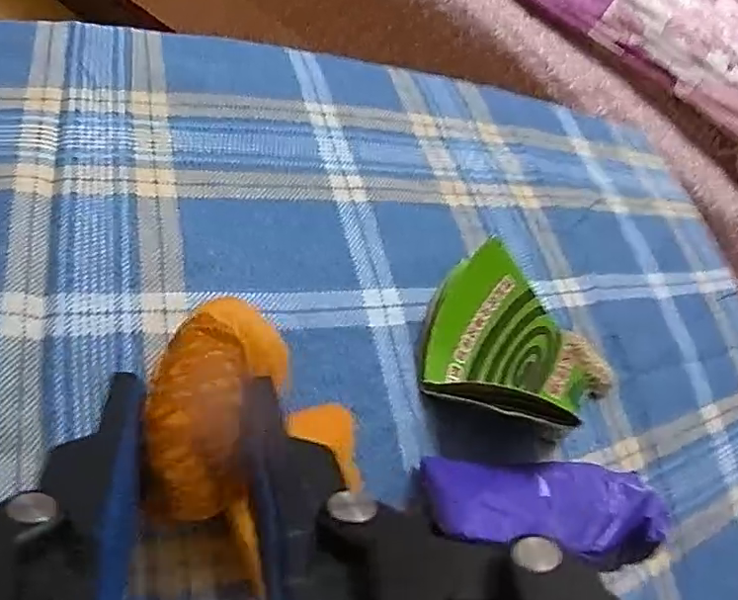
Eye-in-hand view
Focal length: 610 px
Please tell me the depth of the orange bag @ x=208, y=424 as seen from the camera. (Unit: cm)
Seen from the camera, the orange bag @ x=208, y=424 lies at a depth of 10.8 cm.

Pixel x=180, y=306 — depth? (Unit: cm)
In camera coordinates, pixel x=180, y=306 has a depth of 15.8 cm.

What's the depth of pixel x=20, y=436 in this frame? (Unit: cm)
The depth of pixel x=20, y=436 is 12.1 cm.

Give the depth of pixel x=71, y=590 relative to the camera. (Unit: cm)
From where the picture was taken, pixel x=71, y=590 is about 6.4 cm away.

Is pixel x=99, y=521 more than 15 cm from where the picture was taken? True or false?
False.

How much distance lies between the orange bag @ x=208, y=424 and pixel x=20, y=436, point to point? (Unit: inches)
Straight-line distance, the orange bag @ x=208, y=424 to pixel x=20, y=436: 2.1 in.

